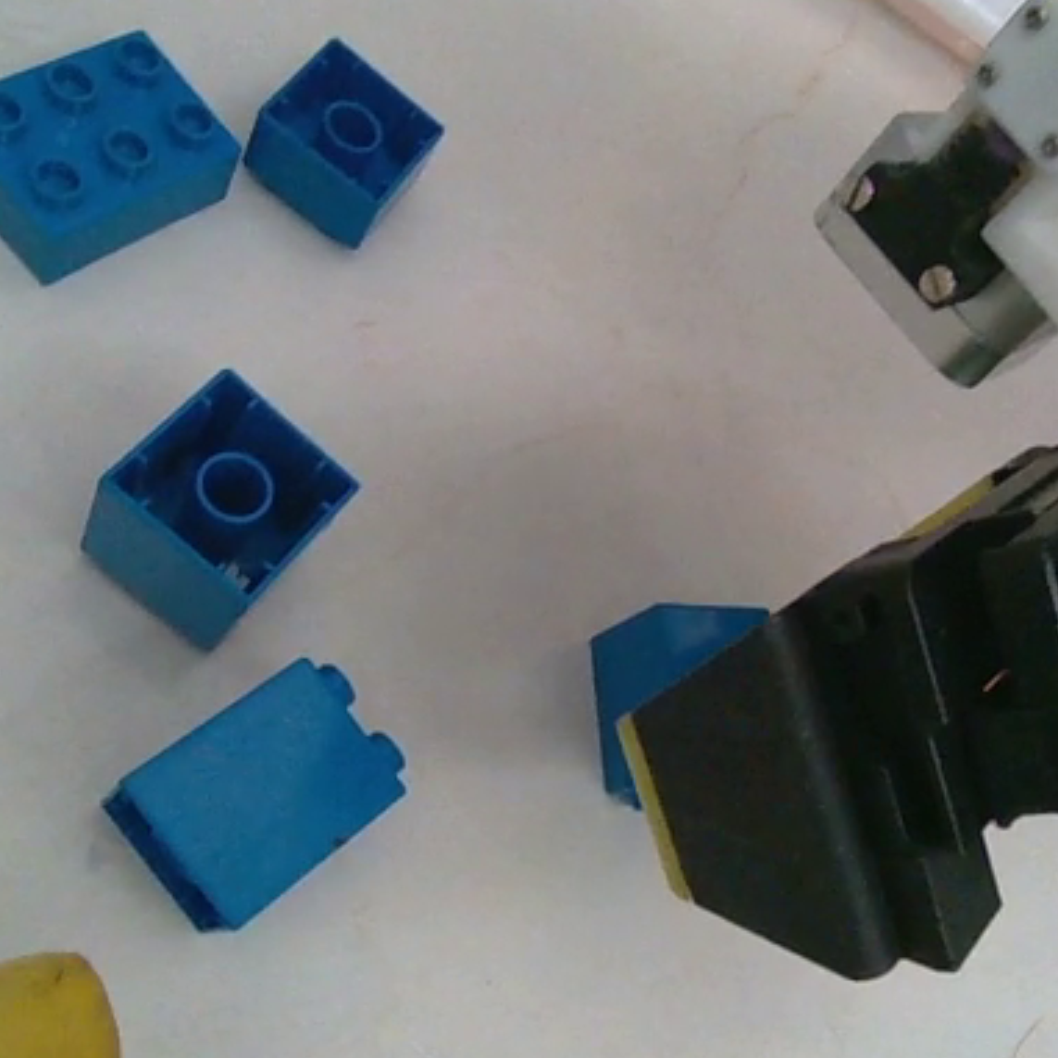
Treating the image as a 2D array with row 0 at the bottom, is the blue brick near x=206, y=512 in a lower-numbered row than the blue lego near x=84, y=151?
(A) no
(B) yes
=> (B)
A scan reads the image's pixels row by row starting from the top. Which does it reach first, the blue brick near x=206, y=512 or the blue lego near x=84, y=151?
(A) the blue lego
(B) the blue brick
=> (A)
Is the right half of the image free of the blue brick near x=206, y=512?
(A) yes
(B) no
=> (A)
